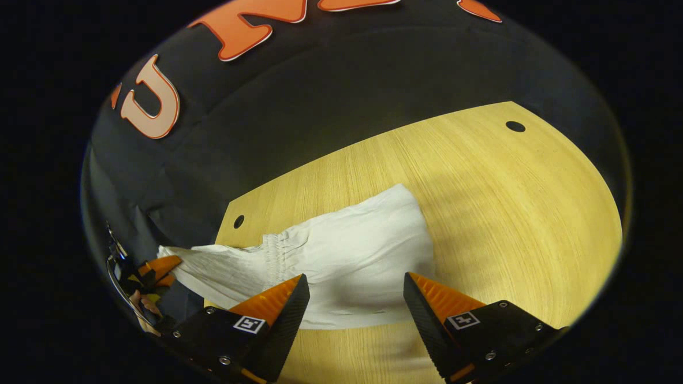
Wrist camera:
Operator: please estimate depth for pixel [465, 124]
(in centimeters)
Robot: 35.9
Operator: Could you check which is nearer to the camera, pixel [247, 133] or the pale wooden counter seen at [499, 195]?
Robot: pale wooden counter seen at [499, 195]
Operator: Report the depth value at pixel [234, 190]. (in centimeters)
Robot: 55.3
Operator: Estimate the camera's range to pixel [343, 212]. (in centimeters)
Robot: 33.4
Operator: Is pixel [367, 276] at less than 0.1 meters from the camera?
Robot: No
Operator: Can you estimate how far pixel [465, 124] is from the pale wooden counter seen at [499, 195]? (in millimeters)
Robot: 249
